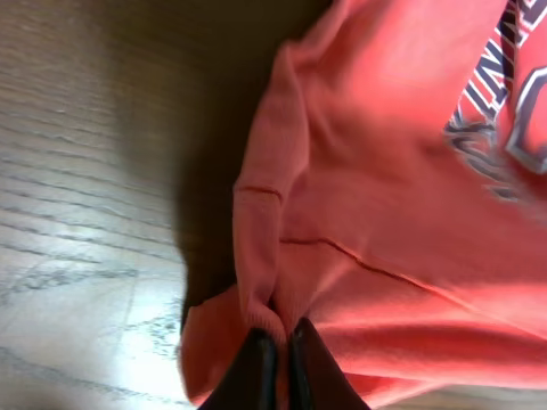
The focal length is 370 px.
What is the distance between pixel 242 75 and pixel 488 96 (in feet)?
0.467

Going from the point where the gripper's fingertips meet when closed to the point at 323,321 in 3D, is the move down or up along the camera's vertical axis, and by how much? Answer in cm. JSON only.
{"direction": "down", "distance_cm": 2.6}

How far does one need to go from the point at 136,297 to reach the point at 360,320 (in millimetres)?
117

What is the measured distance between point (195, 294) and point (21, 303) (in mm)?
78

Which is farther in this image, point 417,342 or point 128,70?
point 417,342

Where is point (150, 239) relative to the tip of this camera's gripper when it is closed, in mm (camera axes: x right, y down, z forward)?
(-61, -17, 86)

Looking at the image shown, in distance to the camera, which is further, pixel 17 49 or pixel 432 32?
pixel 432 32

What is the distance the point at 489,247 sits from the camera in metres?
0.223

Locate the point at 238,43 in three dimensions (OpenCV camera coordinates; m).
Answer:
(-0.016, -0.074, 0.171)

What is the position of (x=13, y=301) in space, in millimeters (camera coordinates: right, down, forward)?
(-117, 43, 168)

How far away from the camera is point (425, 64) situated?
18.8 cm

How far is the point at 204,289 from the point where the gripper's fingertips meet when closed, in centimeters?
10.9

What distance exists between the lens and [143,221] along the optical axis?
0.582 ft

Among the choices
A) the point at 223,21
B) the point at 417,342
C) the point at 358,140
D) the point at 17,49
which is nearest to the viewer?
the point at 17,49

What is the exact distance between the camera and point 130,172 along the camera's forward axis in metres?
0.170

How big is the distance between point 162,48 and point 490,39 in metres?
0.172

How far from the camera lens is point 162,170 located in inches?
6.86

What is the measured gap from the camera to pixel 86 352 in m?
0.185

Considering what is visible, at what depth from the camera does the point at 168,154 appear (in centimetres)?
17.3

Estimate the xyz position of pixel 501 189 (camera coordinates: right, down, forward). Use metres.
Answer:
(0.143, -0.010, 0.227)

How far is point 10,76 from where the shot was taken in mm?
147

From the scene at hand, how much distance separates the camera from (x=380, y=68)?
180mm

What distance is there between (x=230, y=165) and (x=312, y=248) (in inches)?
2.27

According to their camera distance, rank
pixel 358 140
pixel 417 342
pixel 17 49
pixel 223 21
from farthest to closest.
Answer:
pixel 417 342 → pixel 358 140 → pixel 223 21 → pixel 17 49

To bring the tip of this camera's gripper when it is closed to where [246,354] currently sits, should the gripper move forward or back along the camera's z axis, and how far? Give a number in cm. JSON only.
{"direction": "back", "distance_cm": 2.4}

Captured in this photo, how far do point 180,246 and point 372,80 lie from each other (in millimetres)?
125

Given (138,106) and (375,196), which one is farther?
(375,196)
